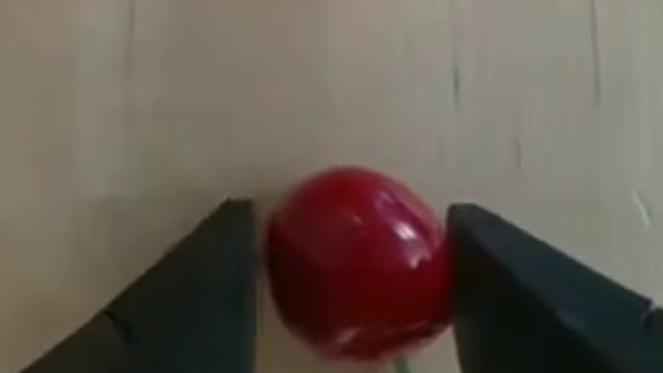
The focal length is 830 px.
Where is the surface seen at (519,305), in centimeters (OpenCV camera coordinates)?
(1.9, 1.2, 8.5)

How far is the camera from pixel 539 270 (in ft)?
0.29

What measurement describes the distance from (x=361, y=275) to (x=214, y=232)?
0.02m

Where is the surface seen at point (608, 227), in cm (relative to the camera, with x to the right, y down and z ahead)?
(3.8, 0.5, 11.7)

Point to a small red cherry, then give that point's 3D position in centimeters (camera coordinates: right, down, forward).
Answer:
(356,262), at (0.3, 0.9, 9.9)

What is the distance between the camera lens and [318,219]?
10.0cm

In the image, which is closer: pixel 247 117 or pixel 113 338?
pixel 113 338

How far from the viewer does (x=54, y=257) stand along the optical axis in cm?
10.9

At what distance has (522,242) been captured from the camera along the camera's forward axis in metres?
0.10

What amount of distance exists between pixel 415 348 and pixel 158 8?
56mm

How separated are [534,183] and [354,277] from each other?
32 mm

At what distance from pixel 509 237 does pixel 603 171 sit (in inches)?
1.07

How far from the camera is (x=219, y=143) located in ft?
0.36

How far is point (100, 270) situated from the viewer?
110 millimetres

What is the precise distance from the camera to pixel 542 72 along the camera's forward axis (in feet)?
0.38

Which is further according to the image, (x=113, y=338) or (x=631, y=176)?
(x=631, y=176)

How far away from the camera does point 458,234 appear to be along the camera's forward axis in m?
0.10
